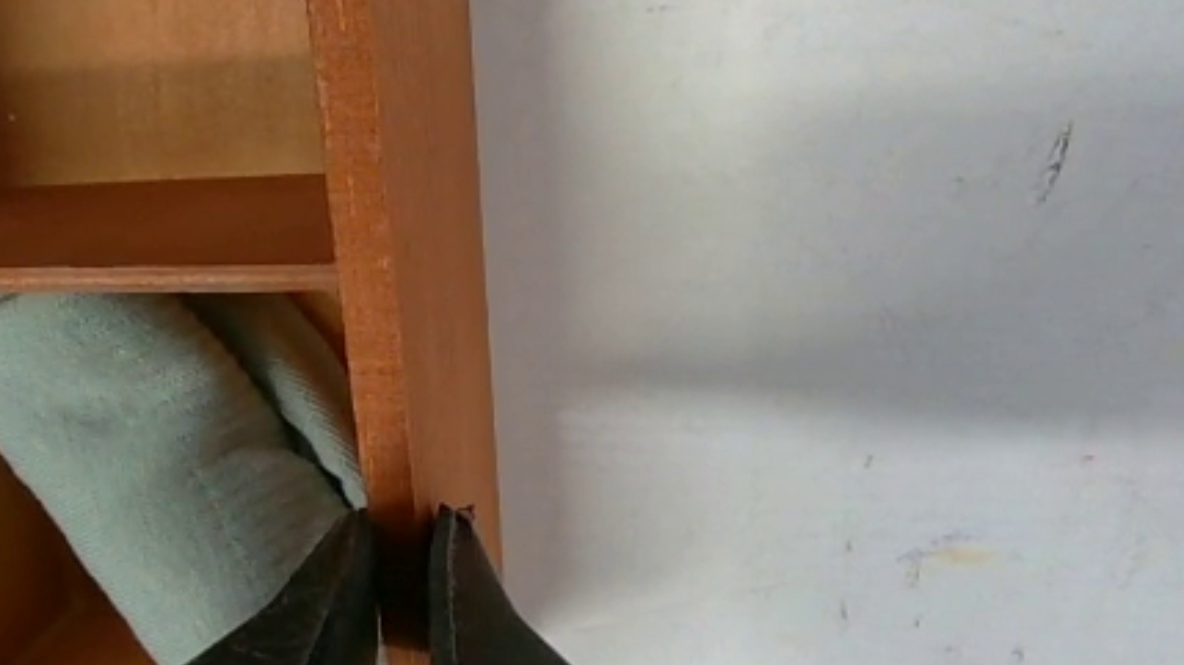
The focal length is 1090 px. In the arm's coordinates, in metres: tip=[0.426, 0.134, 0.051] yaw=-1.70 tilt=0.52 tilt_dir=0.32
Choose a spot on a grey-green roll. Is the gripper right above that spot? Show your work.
Grey-green roll: pixel (131, 437)
Going straight down, the gripper lands at: (406, 539)
Offset right in the picture ≈ -0.042 m
Offset up in the picture ≈ 0.009 m
Picture right, in the arm's axes = (cos(yaw), sin(yaw)) = (cos(-1.70), sin(-1.70)) = (-0.129, -0.992)
Picture up, in the arm's axes = (-sin(yaw), cos(yaw)) = (0.992, -0.129)
Move = offset right × picture right + offset up × picture up = -0.042 × (-0.129, -0.992) + 0.009 × (0.992, -0.129) = (0.014, 0.041) m
Target = tip + move = (0.426, 0.134) + (0.014, 0.041) = (0.440, 0.175) m
Length of the move = √(0.014² + 0.041²) = 0.043 m
Lined up (within 0.02 m)? 0.043 ≥ 0.02, so no
